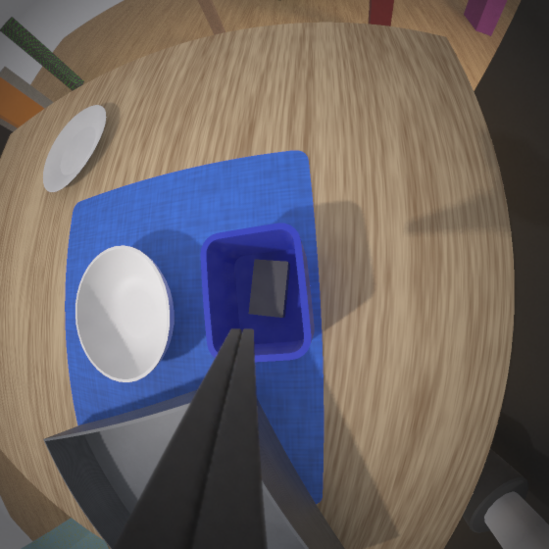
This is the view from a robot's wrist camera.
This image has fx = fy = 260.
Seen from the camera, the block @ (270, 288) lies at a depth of 222 mm.
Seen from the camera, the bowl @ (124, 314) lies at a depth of 262 mm.
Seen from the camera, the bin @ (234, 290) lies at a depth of 238 mm.
